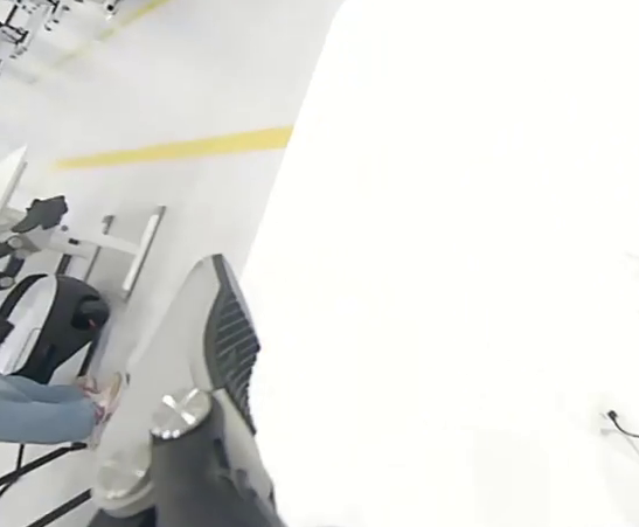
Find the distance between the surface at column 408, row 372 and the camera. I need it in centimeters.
approx. 40.2 centimeters

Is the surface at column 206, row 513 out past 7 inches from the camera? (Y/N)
N

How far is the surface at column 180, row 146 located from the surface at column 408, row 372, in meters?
approx. 2.923 meters

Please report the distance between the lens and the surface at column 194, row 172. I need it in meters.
approx. 2.870 meters

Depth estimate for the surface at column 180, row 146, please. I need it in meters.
approx. 3.130 meters

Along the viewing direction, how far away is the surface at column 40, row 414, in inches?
approx. 103.6 inches

